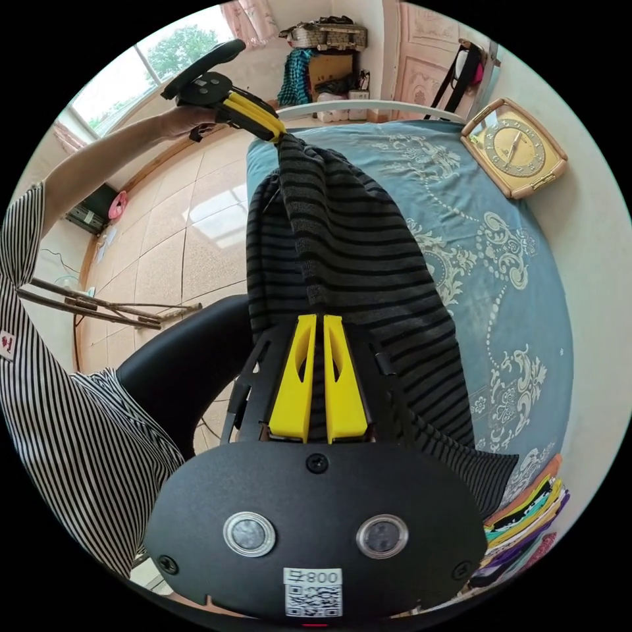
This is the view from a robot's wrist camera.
**Which is the far one, the spot at (261, 401) or the spot at (207, 231)?
[A] the spot at (261, 401) [B] the spot at (207, 231)**
B

**Given 40 cm, is the spot at (203, 269) nearer the camera than that?
[A] Yes [B] No**
B

**Is the spot at (295, 424) less than 13 cm out from the lens?
[A] Yes [B] No**
A

**How far from the camera would you say the spot at (469, 251) is?
[A] 144.4 cm [B] 68.3 cm [C] 15.3 cm [D] 32.3 cm**
D

**What's the camera depth reading for the spot at (456, 285)?
[A] 33.1 cm [B] 61.7 cm [C] 17.7 cm**
A

**Checking: how far is the spot at (172, 303) from my camera right now?
[A] 26.6 cm [B] 99.1 cm [C] 13.8 cm [D] 51.3 cm**
B

**I'm wondering how far the spot at (469, 251) is from the spot at (207, 231).
[A] 136.3 cm [B] 219.1 cm [C] 84.8 cm**
A

**Let me check the distance from the spot at (203, 269) to the spot at (261, 401).
[A] 207.6 cm [B] 361.3 cm [C] 119.3 cm**
C

